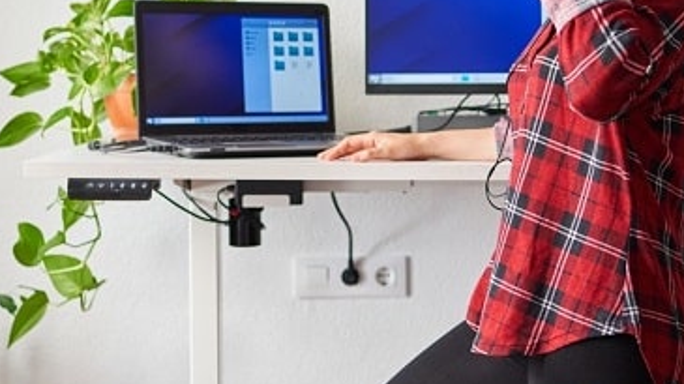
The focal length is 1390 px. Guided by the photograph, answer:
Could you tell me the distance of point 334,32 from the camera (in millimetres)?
2664

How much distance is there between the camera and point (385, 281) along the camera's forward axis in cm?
274

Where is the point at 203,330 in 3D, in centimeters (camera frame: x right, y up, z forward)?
(-22, -22, 222)

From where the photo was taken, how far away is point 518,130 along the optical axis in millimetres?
1507

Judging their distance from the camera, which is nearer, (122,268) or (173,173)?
(173,173)

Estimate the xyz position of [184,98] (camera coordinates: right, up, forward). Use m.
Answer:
(-0.26, 0.16, 2.32)

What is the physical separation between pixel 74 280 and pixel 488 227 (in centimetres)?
81

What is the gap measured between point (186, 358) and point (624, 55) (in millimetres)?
1582

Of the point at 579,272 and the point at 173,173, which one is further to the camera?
the point at 173,173

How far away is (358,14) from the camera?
2666 millimetres

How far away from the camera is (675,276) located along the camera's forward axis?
4.78 ft

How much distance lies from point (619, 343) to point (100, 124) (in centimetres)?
141

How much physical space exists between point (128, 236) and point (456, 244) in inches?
25.4

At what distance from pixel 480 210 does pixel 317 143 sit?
0.61 meters

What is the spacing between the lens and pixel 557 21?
1.40m

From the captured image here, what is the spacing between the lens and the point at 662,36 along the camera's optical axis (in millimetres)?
1386

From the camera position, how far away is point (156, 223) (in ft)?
8.92

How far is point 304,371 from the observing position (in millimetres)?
2746

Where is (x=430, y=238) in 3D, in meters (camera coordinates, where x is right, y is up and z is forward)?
(0.17, -0.09, 2.74)

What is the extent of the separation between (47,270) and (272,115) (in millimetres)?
529

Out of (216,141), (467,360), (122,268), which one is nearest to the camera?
(467,360)

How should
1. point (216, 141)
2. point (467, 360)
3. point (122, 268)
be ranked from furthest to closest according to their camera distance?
point (122, 268) > point (216, 141) > point (467, 360)

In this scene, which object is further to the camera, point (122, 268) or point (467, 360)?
point (122, 268)
